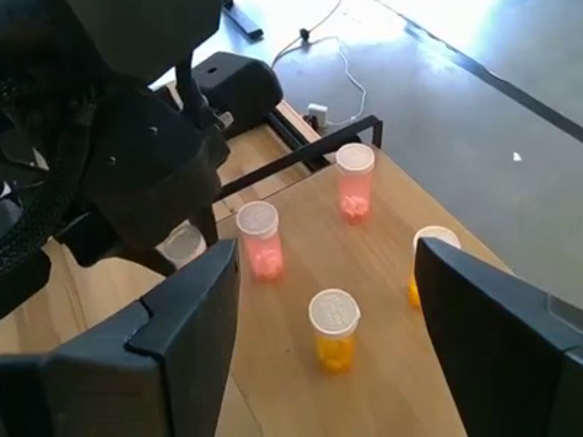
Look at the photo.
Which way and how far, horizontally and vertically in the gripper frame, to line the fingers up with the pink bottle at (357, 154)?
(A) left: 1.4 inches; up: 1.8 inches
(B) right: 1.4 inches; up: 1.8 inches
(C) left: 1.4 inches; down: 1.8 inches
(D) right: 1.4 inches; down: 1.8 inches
(D) right: 1.4 inches; down: 1.8 inches
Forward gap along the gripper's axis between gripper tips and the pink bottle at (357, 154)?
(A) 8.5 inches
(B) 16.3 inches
(A) 8.5 inches
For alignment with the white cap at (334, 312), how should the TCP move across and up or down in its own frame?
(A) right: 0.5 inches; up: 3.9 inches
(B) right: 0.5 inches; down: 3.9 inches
(B) right: 0.5 inches; down: 3.9 inches
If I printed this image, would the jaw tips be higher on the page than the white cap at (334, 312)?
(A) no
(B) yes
(B) yes
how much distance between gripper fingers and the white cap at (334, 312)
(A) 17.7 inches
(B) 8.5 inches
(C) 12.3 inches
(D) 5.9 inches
(D) 5.9 inches
